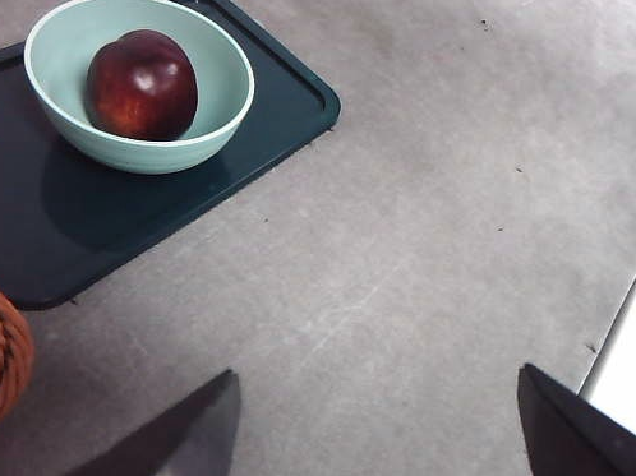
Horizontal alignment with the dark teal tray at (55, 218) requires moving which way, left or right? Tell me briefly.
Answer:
Left, as far as I can tell.
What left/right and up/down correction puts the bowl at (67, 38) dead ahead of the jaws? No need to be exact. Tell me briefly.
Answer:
Shift 7 inches left and 3 inches up.
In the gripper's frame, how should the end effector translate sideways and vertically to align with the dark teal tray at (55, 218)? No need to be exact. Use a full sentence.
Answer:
It's 7 inches left and 1 inch down in the gripper's frame.
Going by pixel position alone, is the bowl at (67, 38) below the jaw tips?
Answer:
No.
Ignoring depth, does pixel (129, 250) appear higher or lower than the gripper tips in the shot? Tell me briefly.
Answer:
Pixel (129, 250) is higher in the shot.
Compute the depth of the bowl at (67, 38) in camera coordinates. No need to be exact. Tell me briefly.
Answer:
The bowl at (67, 38) sits about 13 inches away.
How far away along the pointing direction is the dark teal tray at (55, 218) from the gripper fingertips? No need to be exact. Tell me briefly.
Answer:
That'd be 8 inches.
